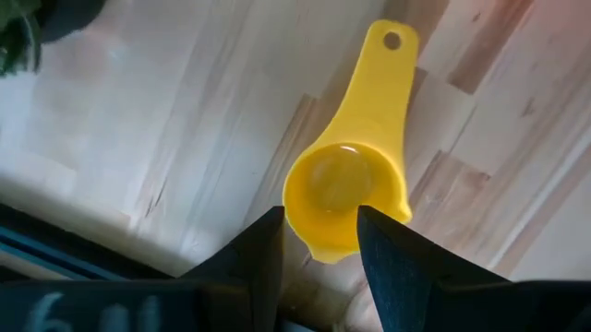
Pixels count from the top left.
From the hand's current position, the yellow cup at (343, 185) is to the right.
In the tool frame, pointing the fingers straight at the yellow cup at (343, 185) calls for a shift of 1in right and 1in down.
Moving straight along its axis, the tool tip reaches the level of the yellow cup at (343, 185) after 4in.
